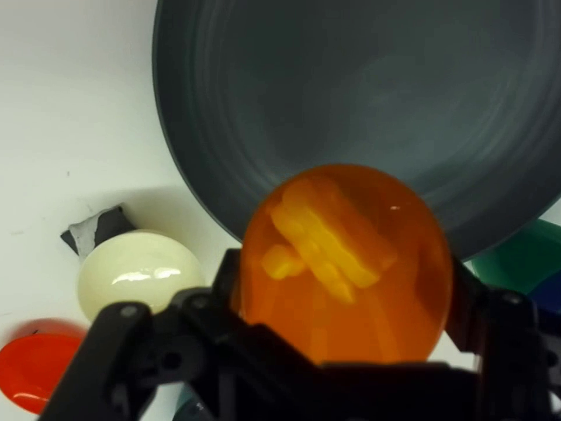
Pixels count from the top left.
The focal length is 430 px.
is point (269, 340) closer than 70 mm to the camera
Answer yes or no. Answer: No.
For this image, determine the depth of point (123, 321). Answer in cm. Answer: 10.6 cm.
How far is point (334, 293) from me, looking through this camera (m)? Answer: Approximately 0.145 m.
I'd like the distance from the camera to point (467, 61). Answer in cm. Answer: Somewhere near 26.0 cm.
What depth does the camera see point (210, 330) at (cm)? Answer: It's roughly 10.6 cm from the lens.
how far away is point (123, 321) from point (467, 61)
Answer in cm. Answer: Around 24.4 cm, point to point.
